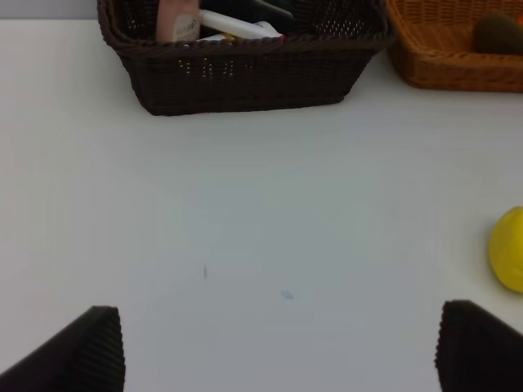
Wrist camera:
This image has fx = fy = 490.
Question: Tell me the along-axis distance from the gripper's tips to the dark basket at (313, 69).
Answer: About 431 mm

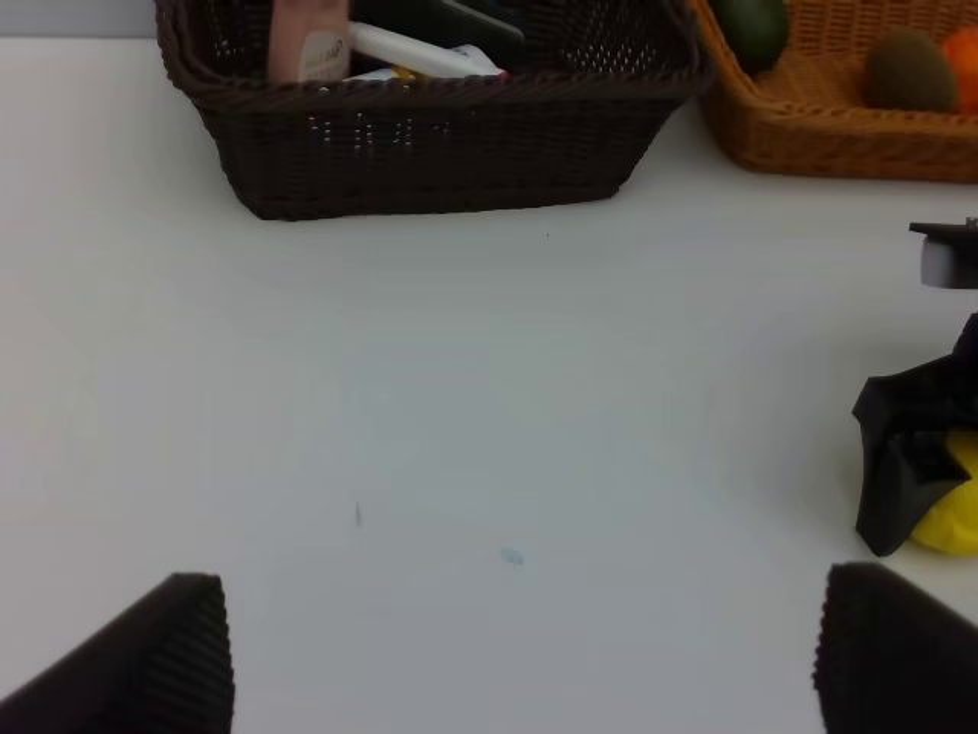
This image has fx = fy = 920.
Question: Tell me the along-axis distance from the gripper's tips to the dark basket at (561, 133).
Answer: About 430 mm

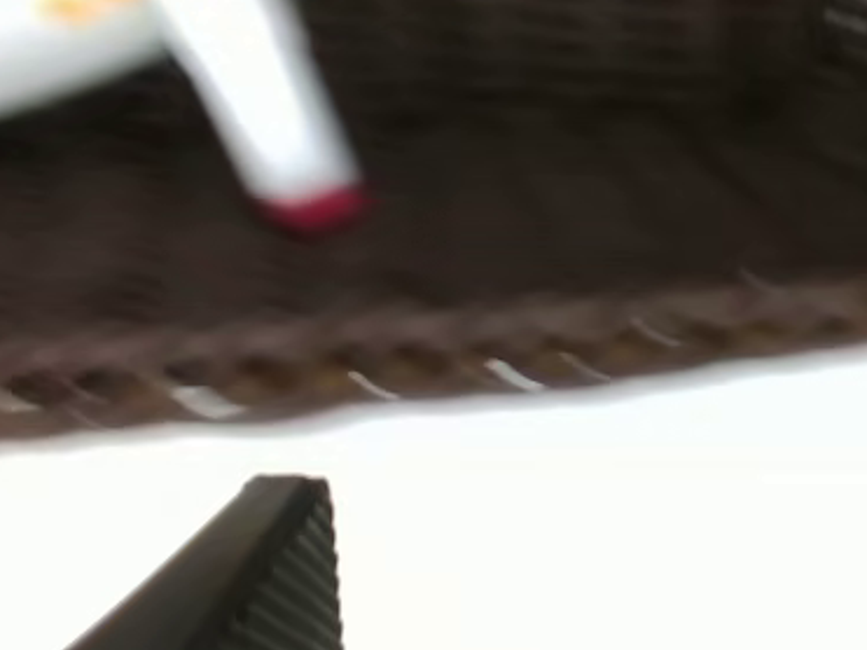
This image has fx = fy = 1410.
Question: Tell me the along-axis distance from the gripper's tips to the dark basket at (809, 45).
Answer: About 157 mm

